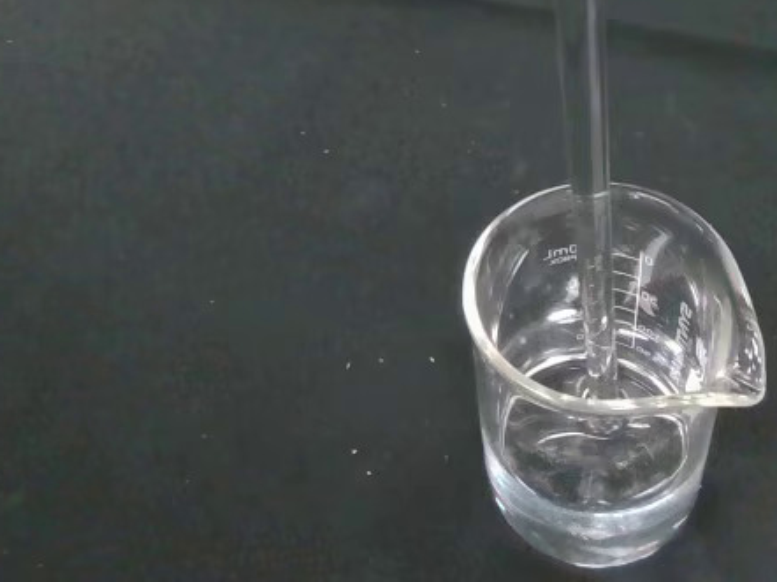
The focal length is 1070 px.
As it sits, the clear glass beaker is 10 cm tall.
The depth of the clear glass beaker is 28 cm.
